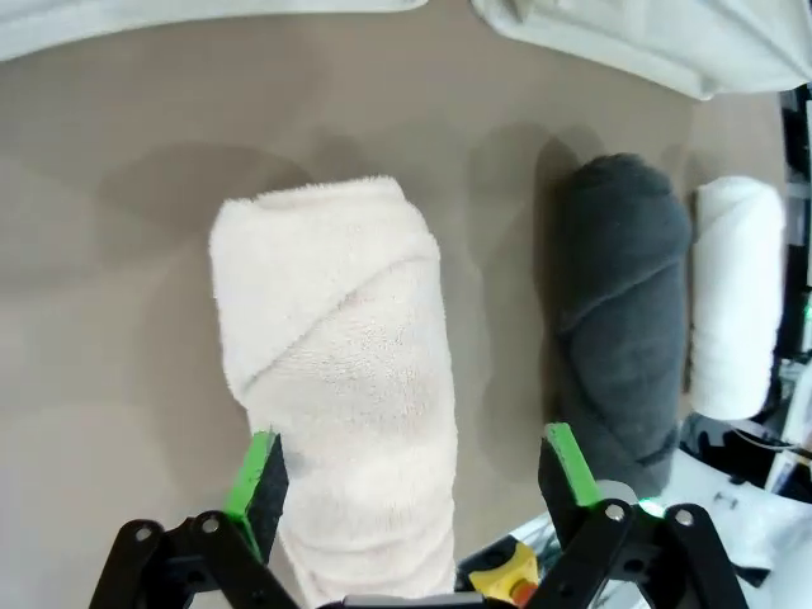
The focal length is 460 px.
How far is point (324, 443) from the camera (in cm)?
14.7
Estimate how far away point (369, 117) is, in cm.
19.9
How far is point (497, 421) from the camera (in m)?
0.27
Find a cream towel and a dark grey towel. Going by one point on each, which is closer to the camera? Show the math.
Cream towel: at (336, 360), depth: about 14.2 cm
Dark grey towel: at (624, 227), depth: about 21.1 cm
Compare the depths: 14.2 < 21.1
Closer: cream towel
